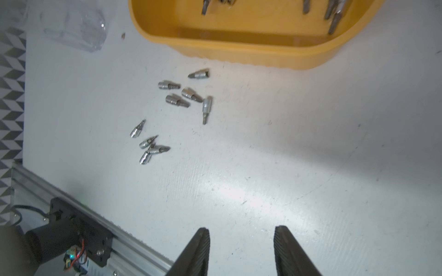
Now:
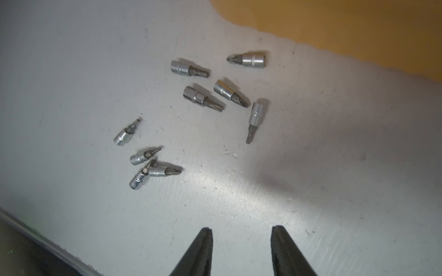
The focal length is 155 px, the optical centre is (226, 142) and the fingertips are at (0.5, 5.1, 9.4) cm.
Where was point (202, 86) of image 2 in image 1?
[176, 94]
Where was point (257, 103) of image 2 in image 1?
[206, 99]
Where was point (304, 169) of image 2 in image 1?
[238, 136]
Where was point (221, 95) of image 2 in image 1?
[186, 98]
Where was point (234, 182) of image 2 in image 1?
[200, 151]
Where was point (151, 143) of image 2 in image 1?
[151, 134]
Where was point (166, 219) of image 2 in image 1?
[162, 184]
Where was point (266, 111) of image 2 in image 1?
[212, 103]
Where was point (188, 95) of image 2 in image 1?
[168, 100]
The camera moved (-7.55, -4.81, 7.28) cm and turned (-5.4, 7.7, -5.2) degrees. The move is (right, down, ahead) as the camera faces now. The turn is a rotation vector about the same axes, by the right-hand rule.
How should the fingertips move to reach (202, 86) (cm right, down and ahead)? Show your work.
Match in image 1: (176, 94)
Lens distortion: small
With the camera's turn undone = (176, 94) rotated by (5.4, -7.7, 5.2) degrees = (155, 68)
Shift in x = 155 − 202 = -47 px
Pixels from centre = 155 − 226 = -71 px
Depth = (focal length × move right − pixels from centre × move ahead) ÷ shift = (155 × (-7.55) − (-71) × 7.28) ÷ (-47) = (-1170.25 − (-516.88)) ÷ (-47) = -653.37 ÷ (-47) = 13.9 cm
Right of the camera ≈ -2.1 cm
Down from the camera ≈ -4.7 cm
From the fingertips = (right, down, depth) − fingertips = (-2.1, -4.7, 13.9) − (0.5, 5.1, 9.4) = (-2.6, -9.8, 4.5) cm
Between the fingers? no
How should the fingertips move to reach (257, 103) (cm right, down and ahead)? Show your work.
Match in image 1: (206, 99)
Lens distortion: small
With the camera's turn undone = (206, 99) rotated by (5.4, -7.7, 5.2) degrees = (188, 79)
Shift in x = 188 − 257 = -69 px
Pixels from centre = 188 − 226 = -38 px
Depth = (focal length × move right − pixels from centre × move ahead) ÷ shift = (155 × (-7.55) − (-38) × 7.28) ÷ (-69) = (-1170.25 − (-276.64)) ÷ (-69) = -893.61 ÷ (-69) = 13.0 cm
Right of the camera ≈ 2.6 cm
Down from the camera ≈ -3.0 cm
From the fingertips = (right, down, depth) − fingertips = (2.6, -3.0, 13.0) − (0.5, 5.1, 9.4) = (2.1, -8.1, 3.6) cm
Between the fingers? no
